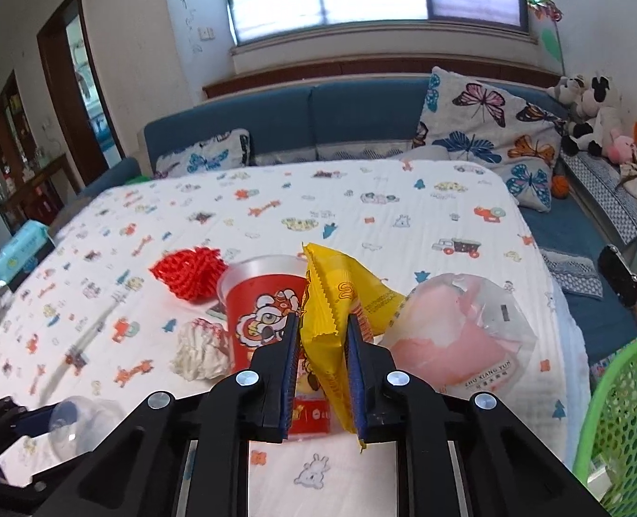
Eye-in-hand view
Question: So how far away from us is the blue sofa at <319, 120> in this picture?
Answer: 1.136 meters

Question: Tell me if the yellow snack wrapper at <333, 317> is farther away than the point at <480, 413>.
Answer: Yes

Question: Farther one, the point at <370, 277> or the point at <177, 48>?
Answer: The point at <177, 48>

Question: Could you estimate how far the point at <290, 4> is from the camera?
Answer: 1.378 meters

Question: Does the point at <229, 135> or the point at <403, 426> sit farther from the camera?
Answer: The point at <229, 135>

Question: How far into the scene is the point at <475, 225>, counting from the camera?
Answer: 0.316 meters

Question: Distance, the yellow snack wrapper at <333, 317> to the blue sofa at <319, 120>?
Answer: 1.186 meters

Question: how far between the point at <229, 135> and the point at <480, 413>
Answer: 1.414 meters

